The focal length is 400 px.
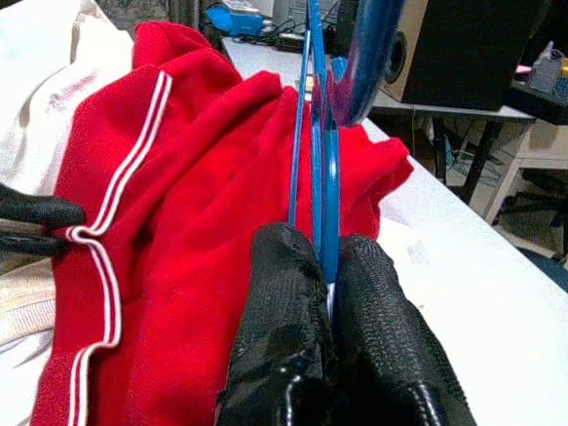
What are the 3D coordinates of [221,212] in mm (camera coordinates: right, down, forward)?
(-31, 0, 195)

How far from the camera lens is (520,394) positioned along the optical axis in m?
0.238

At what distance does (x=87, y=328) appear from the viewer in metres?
0.203

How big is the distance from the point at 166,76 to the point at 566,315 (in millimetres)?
351

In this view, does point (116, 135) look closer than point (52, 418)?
No

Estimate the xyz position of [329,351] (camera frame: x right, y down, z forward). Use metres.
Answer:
(0.007, 0.022, 0.061)

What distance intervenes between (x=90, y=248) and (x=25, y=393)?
7.3 centimetres

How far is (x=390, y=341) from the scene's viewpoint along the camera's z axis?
0.194 ft

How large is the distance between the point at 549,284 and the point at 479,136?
788mm

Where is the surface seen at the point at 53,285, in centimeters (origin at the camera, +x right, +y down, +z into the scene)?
(-12.7, 4.0, 21.9)

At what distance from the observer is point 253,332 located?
61 mm

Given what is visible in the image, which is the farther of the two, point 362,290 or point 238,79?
point 238,79

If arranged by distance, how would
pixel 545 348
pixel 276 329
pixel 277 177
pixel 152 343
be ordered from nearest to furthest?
pixel 276 329
pixel 152 343
pixel 277 177
pixel 545 348

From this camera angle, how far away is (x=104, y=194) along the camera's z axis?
0.745 ft

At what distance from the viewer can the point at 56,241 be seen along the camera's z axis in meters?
0.217

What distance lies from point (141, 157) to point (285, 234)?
0.185m

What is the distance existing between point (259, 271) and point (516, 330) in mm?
286

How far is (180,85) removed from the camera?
278 mm

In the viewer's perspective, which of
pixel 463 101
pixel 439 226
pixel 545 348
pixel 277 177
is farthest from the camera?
pixel 463 101

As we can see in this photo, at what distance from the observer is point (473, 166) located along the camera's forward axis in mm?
1022

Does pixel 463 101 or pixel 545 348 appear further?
pixel 463 101

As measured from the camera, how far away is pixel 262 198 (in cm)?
20.5
